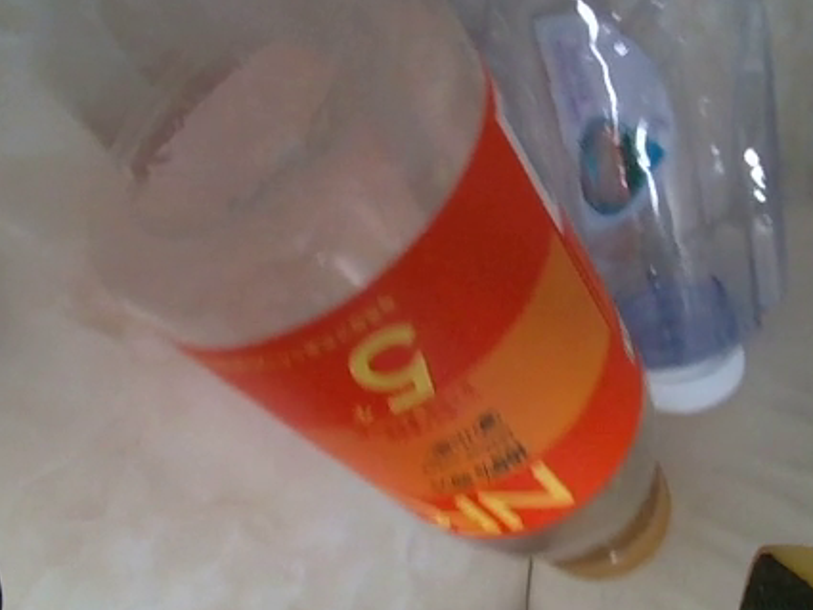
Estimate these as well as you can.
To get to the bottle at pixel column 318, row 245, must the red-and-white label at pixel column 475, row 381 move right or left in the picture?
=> left
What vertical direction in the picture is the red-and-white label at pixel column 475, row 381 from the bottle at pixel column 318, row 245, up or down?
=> down
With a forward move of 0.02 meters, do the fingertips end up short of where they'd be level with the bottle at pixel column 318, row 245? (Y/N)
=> N
